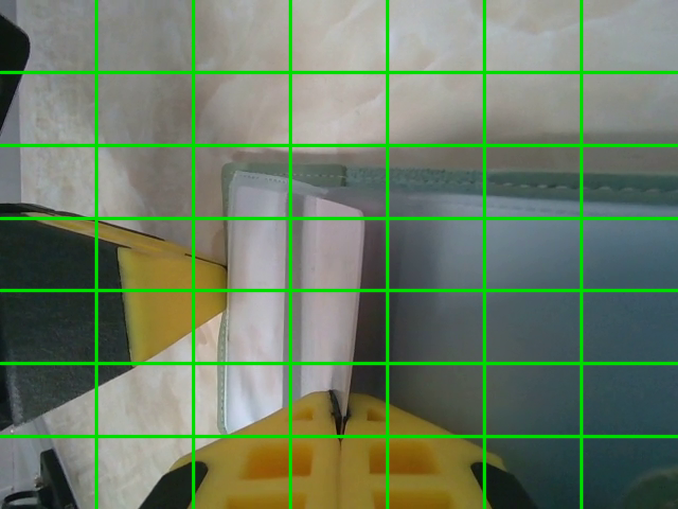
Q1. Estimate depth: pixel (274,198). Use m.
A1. 0.13 m

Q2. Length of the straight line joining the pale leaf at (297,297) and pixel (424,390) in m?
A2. 0.05 m

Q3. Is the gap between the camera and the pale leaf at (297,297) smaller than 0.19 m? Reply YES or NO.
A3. YES

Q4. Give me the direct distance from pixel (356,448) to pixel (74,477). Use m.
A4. 0.41 m

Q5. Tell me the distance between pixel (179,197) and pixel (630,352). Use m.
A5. 0.17 m

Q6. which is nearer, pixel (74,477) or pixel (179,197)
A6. pixel (179,197)

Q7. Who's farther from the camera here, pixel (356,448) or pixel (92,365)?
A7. pixel (92,365)

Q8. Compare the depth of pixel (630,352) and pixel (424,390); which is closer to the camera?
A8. pixel (630,352)

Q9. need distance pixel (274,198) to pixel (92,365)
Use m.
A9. 0.07 m

